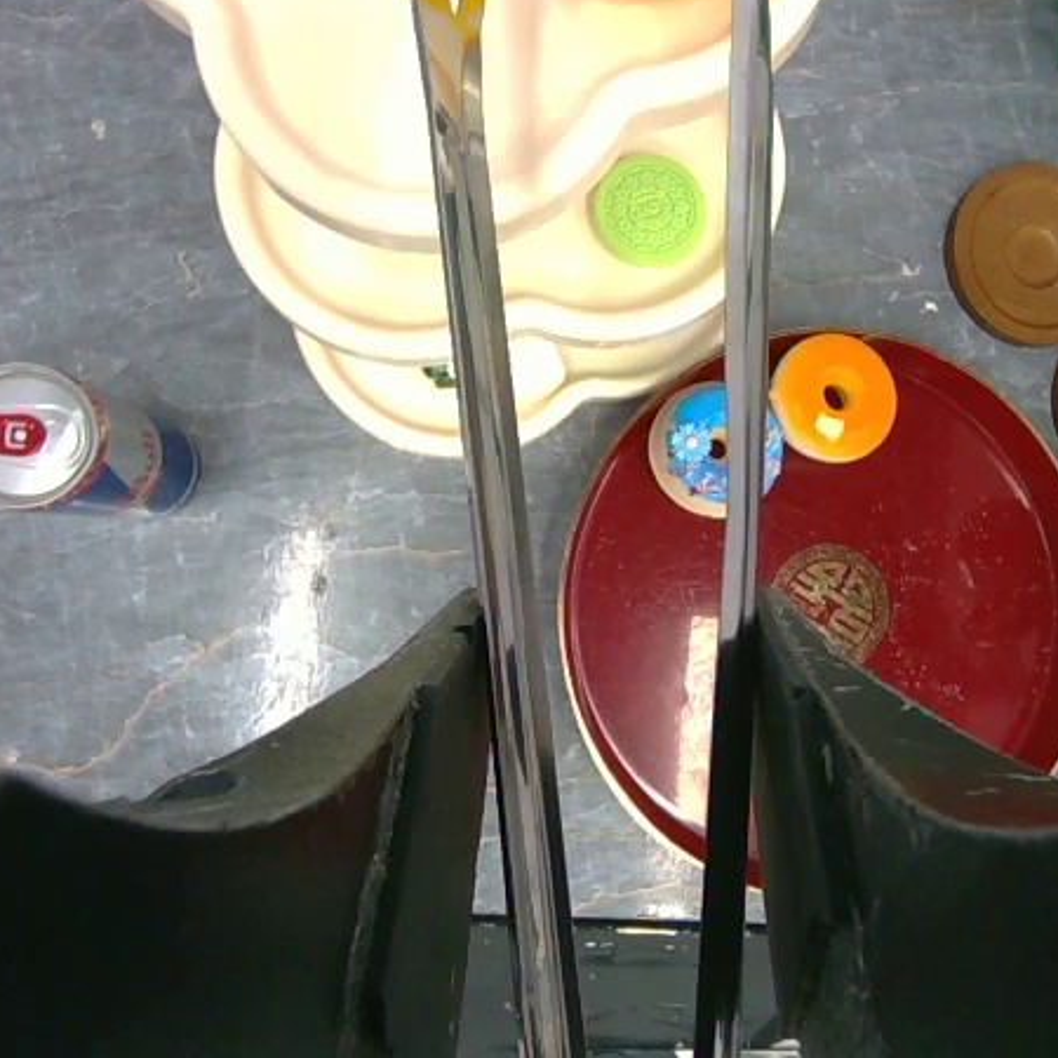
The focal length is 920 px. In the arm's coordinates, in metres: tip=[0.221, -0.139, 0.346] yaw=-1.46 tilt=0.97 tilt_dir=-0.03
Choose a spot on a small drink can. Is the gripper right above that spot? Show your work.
Small drink can: at (55, 445)
Going straight down, the gripper lands at: (499, 592)
Gap right in the image ≈ -0.164 m
Gap up in the image ≈ 0.053 m
Image right, in the arm's axes = (cos(yaw), sin(yaw)) = (cos(-1.46), sin(-1.46)) = (0.111, -0.994)
Image up, in the arm's axes = (-sin(yaw), cos(yaw)) = (0.994, 0.111)
Move = gap right * image right + gap up * image up = -0.164 * (0.111, -0.994) + 0.053 * (0.994, 0.111) = (0.034, 0.169) m
New position = tip + move = (0.221, -0.139) + (0.034, 0.169) = (0.255, 0.030) m
Length of the move = sqrt(0.034^2 + 0.169^2) = 0.172 m
Lined up (within 0.02 m)? 0.172 >= 0.02, so no
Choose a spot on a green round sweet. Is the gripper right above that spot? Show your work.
Green round sweet: at (647, 208)
Going straight down, the gripper lands at: (499, 592)
Gap right in the image ≈ 0.048 m
Gap up in the image ≈ 0.151 m
Image right, in the arm's axes = (cos(yaw), sin(yaw)) = (cos(-1.46), sin(-1.46)) = (0.111, -0.994)
Image up, in the arm's axes = (-sin(yaw), cos(yaw)) = (0.994, 0.111)
Move = gap right * image right + gap up * image up = 0.048 * (0.111, -0.994) + 0.151 * (0.994, 0.111) = (0.155, -0.031) m
New position = tip + move = (0.221, -0.139) + (0.155, -0.031) = (0.376, -0.170) m
Length of the move = sqrt(0.155^2 + (-0.031)^2) = 0.158 m
Lined up (within 0.02 m)? 0.158 >= 0.02, so no
